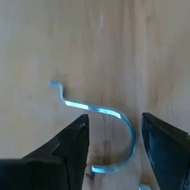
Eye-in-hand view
<question>Depth estimate for the silver metal hook near [111, 112], please. Answer in inches.</question>
<answer>4.4</answer>
<question>To get the tool pointing straight at the silver metal hook near [111, 112], which way do I go and by how much? Answer in inches. Positive means right and down.</question>
<answer>(-0.1, -0.2)</answer>
